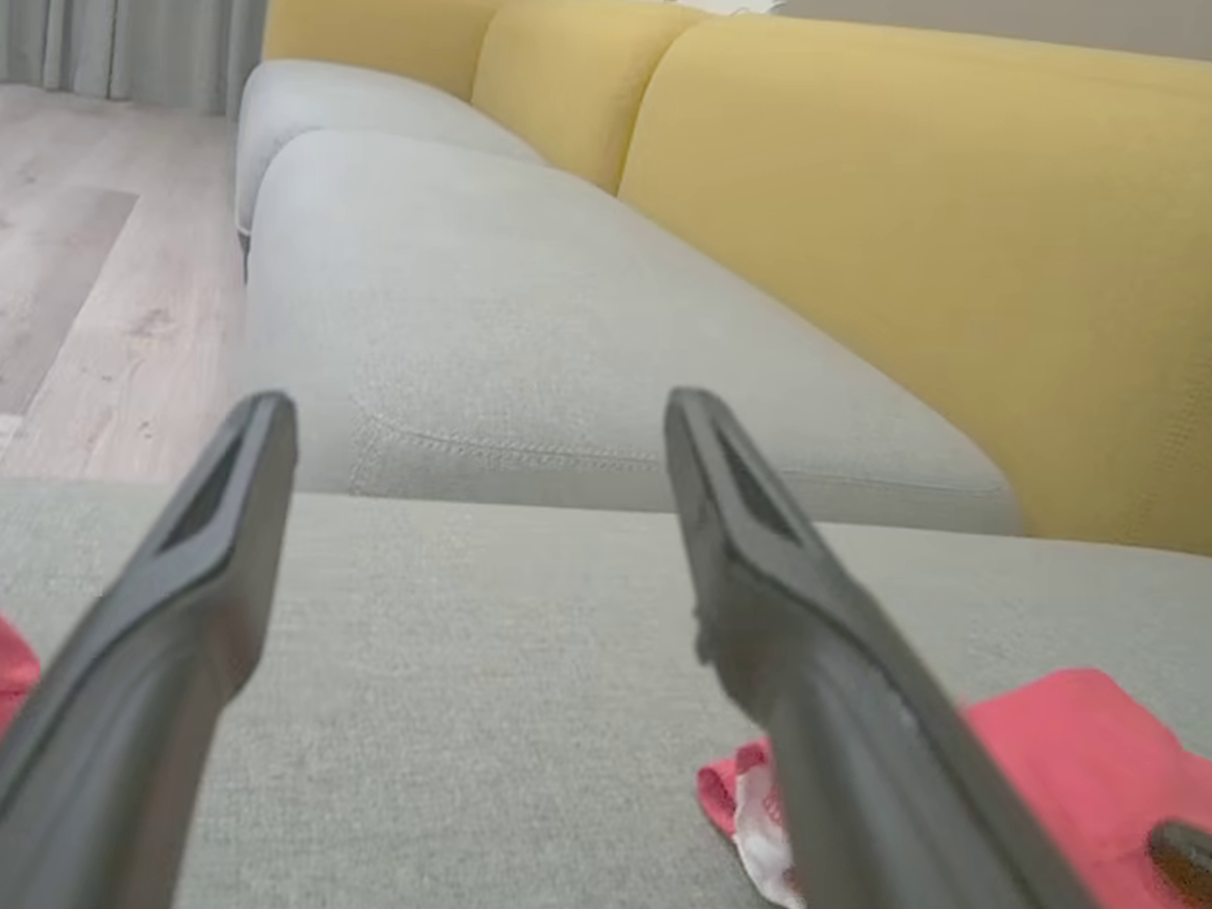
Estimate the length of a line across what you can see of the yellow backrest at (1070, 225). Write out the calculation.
Physical size ≈ 40.1 cm
Endpoints: (1017, 492), (1105, 53)
Apparent size = sqrt((1105 - 1017)^2 + (492 - 53)^2) = 448 px
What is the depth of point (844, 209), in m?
1.058
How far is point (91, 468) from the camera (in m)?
1.058
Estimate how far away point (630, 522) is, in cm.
43.9
